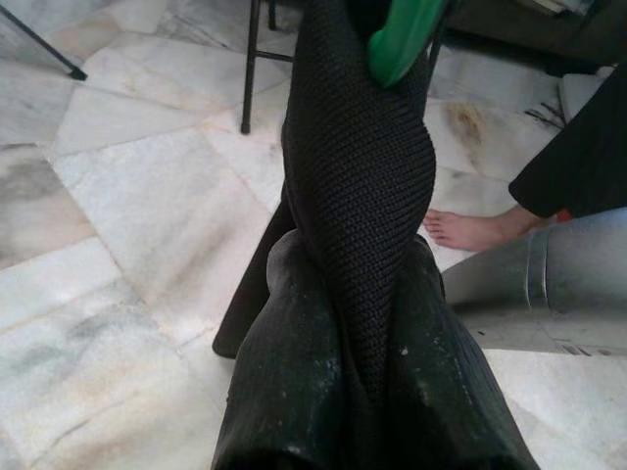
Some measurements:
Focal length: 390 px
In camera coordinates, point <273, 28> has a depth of 1132 mm.
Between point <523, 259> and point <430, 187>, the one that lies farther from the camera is point <523, 259>.
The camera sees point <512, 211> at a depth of 872 mm.
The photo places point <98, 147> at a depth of 879 mm.
